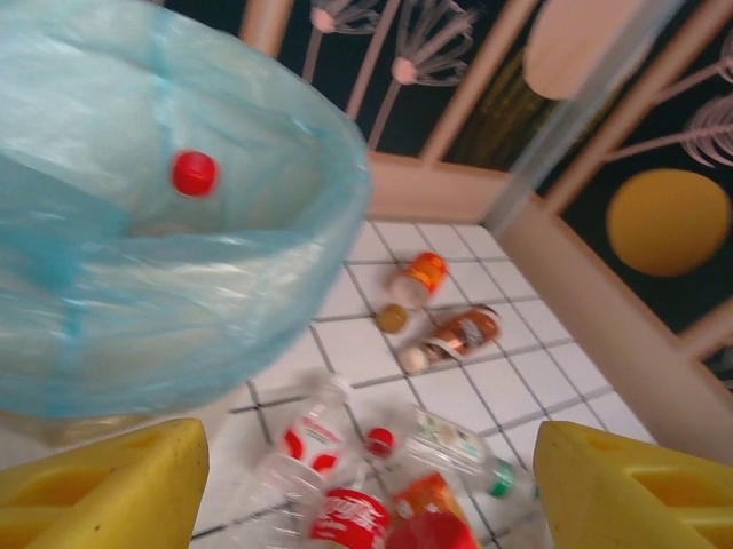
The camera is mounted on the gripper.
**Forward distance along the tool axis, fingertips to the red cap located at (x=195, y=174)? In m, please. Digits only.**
0.220

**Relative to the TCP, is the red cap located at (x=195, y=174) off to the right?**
No

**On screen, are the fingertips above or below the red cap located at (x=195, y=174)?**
Below

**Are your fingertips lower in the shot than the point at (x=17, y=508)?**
No

